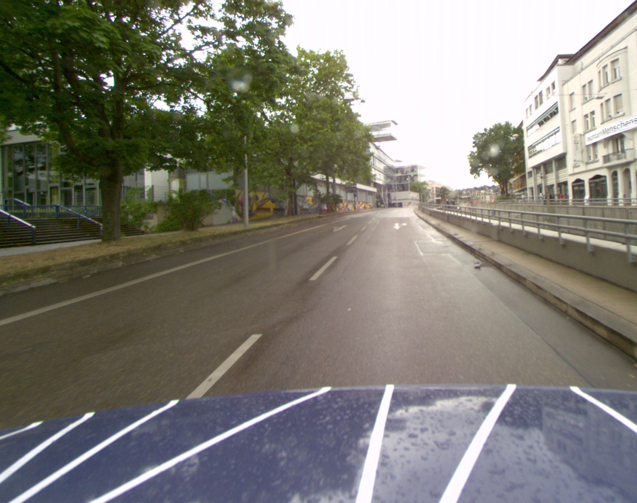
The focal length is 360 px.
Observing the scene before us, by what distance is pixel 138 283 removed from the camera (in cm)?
951

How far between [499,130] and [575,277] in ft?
244

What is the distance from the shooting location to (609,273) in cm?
467

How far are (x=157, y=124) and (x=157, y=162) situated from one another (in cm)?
217

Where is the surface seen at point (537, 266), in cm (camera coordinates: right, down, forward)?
(460, 36, 688)

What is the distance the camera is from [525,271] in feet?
21.8

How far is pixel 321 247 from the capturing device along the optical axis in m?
14.1

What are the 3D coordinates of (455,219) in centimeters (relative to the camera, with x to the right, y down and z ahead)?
(717, -159, 1751)

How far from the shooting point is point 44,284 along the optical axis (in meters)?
9.37

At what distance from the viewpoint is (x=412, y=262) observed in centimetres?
946

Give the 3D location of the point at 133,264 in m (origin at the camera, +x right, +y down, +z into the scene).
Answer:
(-5.11, 0.27, 11.84)

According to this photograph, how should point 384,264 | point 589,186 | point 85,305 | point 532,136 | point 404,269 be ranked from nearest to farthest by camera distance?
point 85,305, point 404,269, point 384,264, point 589,186, point 532,136

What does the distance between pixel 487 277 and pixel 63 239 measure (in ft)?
78.2

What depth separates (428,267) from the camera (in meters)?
8.63

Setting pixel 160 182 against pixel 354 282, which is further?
pixel 160 182

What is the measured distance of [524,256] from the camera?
8091 mm

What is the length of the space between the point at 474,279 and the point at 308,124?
766 inches

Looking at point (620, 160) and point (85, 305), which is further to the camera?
point (620, 160)

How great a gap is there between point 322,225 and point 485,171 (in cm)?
5834

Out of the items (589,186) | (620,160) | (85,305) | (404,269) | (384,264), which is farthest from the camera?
(589,186)

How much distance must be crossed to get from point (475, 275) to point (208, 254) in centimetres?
965

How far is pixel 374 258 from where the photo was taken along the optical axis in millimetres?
10559

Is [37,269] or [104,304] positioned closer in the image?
[104,304]
